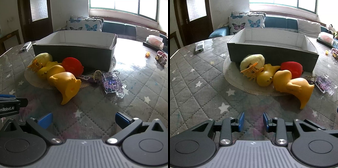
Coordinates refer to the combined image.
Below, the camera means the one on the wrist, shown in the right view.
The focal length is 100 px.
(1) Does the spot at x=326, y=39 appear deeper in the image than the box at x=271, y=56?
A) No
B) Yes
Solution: B
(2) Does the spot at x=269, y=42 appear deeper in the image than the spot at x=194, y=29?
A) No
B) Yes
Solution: A
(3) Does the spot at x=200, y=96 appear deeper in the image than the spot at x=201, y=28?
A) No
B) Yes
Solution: A
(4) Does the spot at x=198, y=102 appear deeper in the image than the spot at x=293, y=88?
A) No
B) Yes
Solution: B
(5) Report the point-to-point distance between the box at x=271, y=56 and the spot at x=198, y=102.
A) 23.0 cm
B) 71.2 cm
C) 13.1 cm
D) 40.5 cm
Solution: A
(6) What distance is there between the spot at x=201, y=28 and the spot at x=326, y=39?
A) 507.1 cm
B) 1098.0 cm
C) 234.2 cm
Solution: C
